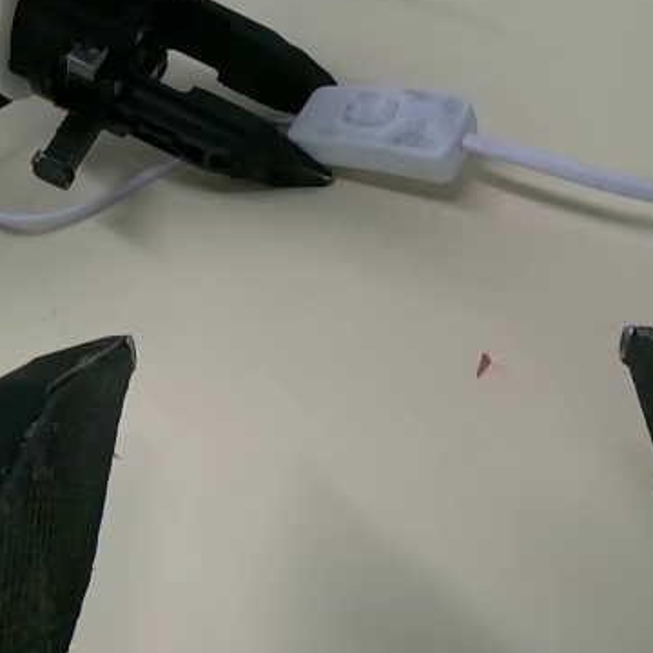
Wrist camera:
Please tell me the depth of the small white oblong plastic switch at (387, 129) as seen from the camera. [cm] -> 22 centimeters
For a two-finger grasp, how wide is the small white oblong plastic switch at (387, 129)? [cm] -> 3 centimeters
